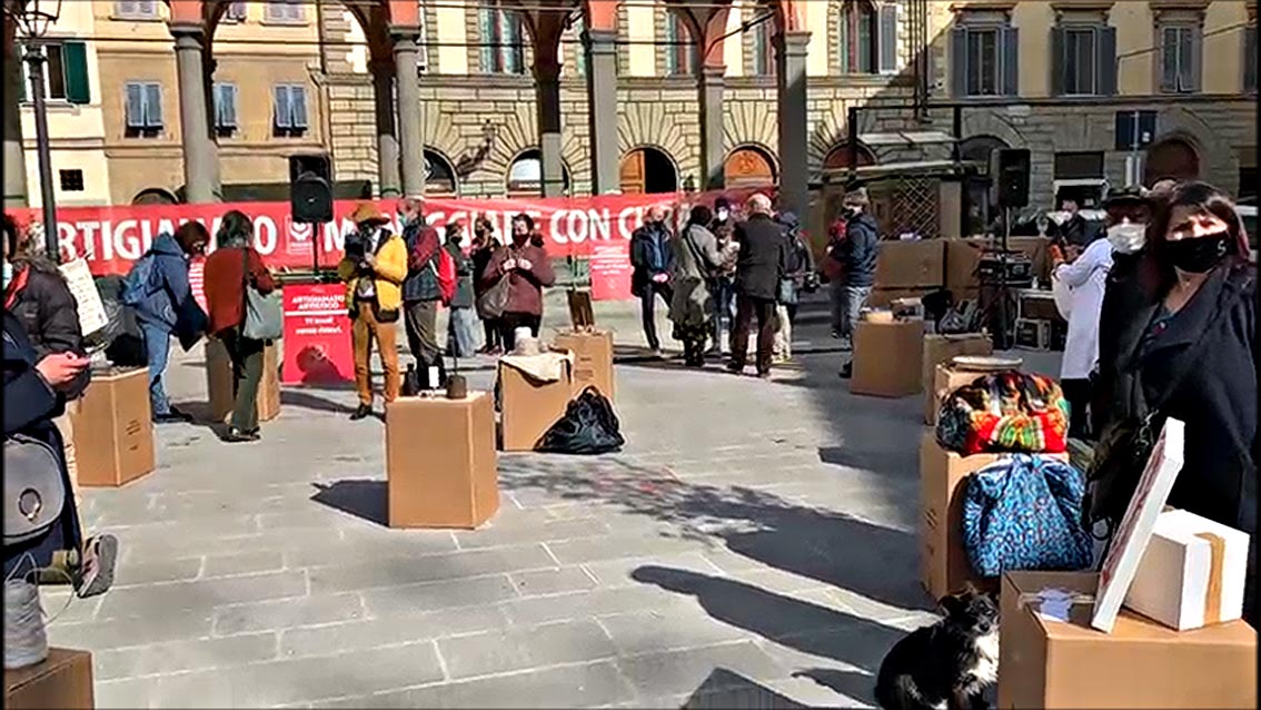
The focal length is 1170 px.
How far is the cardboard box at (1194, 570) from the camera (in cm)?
257.8
